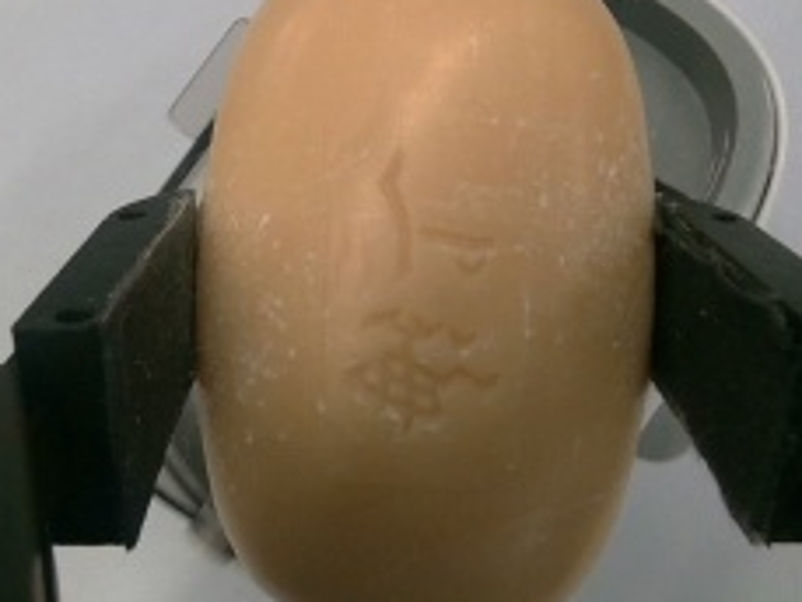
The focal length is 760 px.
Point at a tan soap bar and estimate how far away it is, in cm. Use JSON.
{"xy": [425, 278], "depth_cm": 8.1}
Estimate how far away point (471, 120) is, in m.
0.084
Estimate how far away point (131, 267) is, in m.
0.081
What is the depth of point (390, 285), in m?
0.081
